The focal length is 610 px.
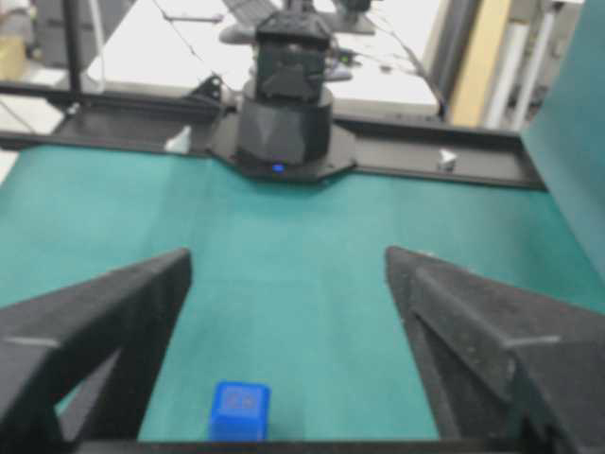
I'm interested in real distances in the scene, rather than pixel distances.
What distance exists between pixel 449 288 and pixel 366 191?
2.079 feet

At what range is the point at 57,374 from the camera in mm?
86

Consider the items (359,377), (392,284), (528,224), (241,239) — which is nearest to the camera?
(392,284)

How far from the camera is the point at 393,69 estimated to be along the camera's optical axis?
3.621 feet

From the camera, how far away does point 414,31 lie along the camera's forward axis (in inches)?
68.22

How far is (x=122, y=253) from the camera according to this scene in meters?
0.605

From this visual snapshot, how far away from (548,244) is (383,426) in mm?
340

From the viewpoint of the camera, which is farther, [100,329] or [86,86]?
[86,86]

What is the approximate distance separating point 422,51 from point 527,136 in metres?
0.990

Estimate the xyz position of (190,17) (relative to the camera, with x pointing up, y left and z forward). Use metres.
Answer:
(0.419, 0.205, 1.179)

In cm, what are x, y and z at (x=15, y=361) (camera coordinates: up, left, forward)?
(-1.7, 3.8, 8.2)

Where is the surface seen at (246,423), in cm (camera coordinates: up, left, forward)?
(-13.0, 3.5, 42.7)

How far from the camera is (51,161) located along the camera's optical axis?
71.8cm

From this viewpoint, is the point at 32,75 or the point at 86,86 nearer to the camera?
the point at 86,86

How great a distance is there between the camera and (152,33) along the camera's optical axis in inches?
44.59

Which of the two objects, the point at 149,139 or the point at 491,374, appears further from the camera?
the point at 149,139

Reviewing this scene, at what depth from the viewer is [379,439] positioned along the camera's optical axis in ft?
1.569

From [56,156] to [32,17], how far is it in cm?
206.3

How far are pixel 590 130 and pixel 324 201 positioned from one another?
312 millimetres

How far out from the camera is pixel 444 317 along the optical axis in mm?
116

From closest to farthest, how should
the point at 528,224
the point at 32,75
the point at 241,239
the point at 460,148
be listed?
the point at 241,239
the point at 528,224
the point at 460,148
the point at 32,75

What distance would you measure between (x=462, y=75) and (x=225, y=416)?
5.104ft

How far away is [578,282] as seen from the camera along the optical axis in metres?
0.656
